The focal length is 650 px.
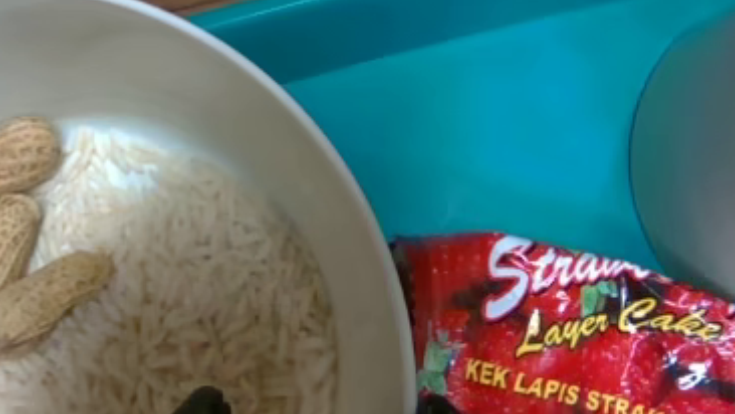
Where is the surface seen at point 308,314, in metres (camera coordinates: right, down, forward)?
(-0.011, 0.020, 0.123)

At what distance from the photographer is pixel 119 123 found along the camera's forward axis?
0.412 feet

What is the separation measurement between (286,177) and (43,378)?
6.3cm

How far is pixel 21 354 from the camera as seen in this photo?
12.3 cm

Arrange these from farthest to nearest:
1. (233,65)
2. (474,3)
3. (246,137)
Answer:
(474,3), (246,137), (233,65)

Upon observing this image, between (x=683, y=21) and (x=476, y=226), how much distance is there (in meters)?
0.064

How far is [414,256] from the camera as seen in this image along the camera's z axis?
11.5 centimetres

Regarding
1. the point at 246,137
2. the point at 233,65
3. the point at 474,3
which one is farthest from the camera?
the point at 474,3

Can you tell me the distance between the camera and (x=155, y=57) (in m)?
0.103

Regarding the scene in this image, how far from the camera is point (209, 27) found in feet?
0.416

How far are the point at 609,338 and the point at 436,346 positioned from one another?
3.5 cm

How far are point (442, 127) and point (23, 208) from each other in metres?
0.087

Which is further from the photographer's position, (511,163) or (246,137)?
(511,163)

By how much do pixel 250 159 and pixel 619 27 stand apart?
8.6cm

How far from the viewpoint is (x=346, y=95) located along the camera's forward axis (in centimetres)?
14.1

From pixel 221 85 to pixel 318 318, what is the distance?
0.048 m

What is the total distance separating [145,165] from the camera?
12.8 cm

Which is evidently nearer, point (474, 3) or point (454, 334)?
point (454, 334)

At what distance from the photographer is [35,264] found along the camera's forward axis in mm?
125

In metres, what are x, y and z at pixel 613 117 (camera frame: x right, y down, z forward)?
(0.052, -0.019, 0.143)

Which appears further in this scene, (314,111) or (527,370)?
(314,111)

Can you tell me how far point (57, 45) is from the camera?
0.345 ft

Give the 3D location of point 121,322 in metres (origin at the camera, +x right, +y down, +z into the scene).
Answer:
(-0.048, 0.023, 0.125)
